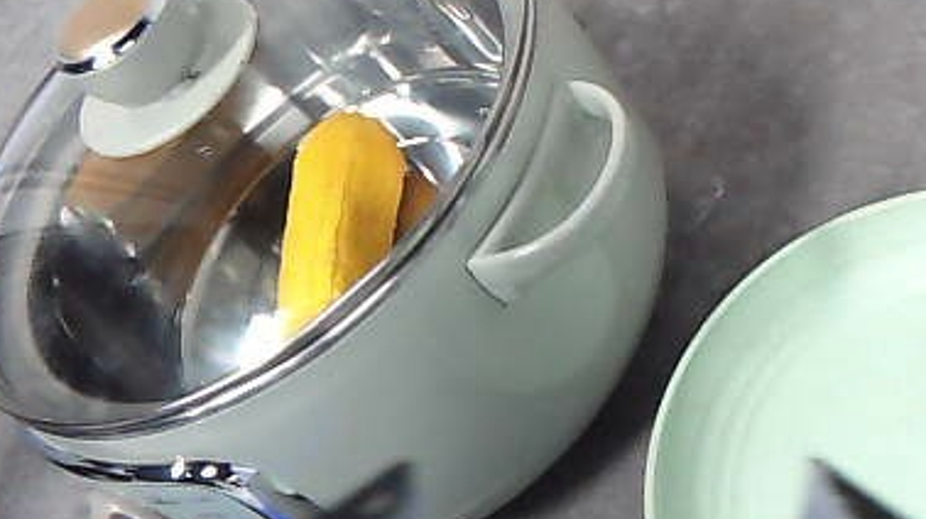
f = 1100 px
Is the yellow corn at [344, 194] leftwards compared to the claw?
yes
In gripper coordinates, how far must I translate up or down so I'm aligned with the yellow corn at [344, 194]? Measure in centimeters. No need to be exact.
5 down
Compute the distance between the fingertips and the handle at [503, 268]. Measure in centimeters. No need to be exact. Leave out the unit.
20
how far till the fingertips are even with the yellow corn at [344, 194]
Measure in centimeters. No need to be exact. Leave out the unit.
30
